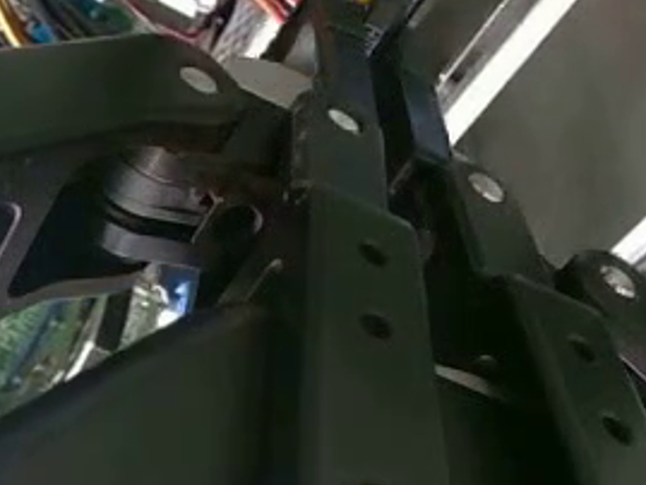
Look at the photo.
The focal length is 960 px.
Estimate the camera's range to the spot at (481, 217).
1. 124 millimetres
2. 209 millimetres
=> 1. 124 millimetres
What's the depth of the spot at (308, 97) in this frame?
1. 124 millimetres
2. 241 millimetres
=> 1. 124 millimetres
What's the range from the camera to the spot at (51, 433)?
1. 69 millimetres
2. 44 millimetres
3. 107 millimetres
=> 1. 69 millimetres
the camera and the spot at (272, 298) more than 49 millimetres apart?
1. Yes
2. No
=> 1. Yes
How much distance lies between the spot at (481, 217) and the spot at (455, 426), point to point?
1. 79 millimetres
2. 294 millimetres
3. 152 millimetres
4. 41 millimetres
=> 4. 41 millimetres
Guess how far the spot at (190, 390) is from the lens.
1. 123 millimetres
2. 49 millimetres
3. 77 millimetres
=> 3. 77 millimetres
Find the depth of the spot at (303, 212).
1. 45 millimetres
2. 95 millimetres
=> 2. 95 millimetres
